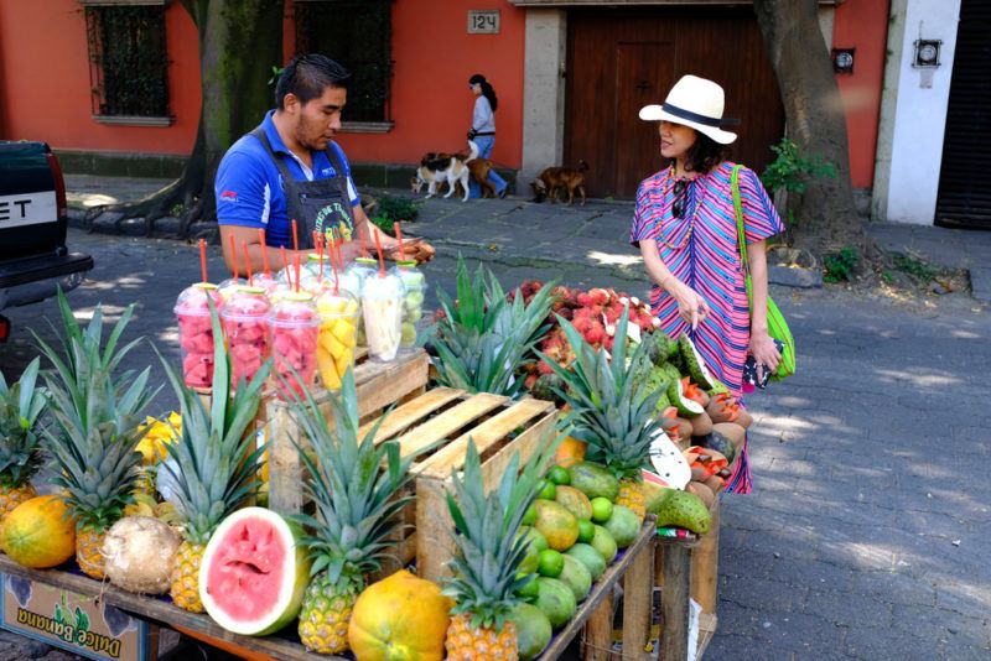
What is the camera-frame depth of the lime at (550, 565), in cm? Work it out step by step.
Opposite edges: (550, 549), (550, 577)
Actual size parallel to the image plane ~ 7.3 cm
Size in the image = 577 - 549 = 28 px
Focal length ~ 1000 px
Depth = focal length * actual size / size in the image = 1000 * 7.3 / 28 = 260.7 cm
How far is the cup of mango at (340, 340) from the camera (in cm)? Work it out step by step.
Opposite edges: (333, 290), (334, 390)
Actual size parallel to the image plane ~ 26.6 cm
Size in the image = sqrt((334 - 333)**2 + (390 - 290)**2) = 100 px
Depth = focal length * actual size / size in the image = 1000 * 26.6 / 100 = 266.0 cm
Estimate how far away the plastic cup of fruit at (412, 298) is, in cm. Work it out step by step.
Opposite edges: (406, 260), (414, 344)
Actual size parallel to the image plane ~ 25.3 cm
Size in the image = sqrt((414 - 406)**2 + (344 - 260)**2) = 84 px
Depth = focal length * actual size / size in the image = 1000 * 25.3 / 84 = 301.2 cm
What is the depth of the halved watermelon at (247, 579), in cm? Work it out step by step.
Opposite edges: (253, 506), (253, 636)
Actual size parallel to the image plane ~ 31.2 cm
Size in the image = 636 - 506 = 130 px
Depth = focal length * actual size / size in the image = 1000 * 31.2 / 130 = 240.0 cm
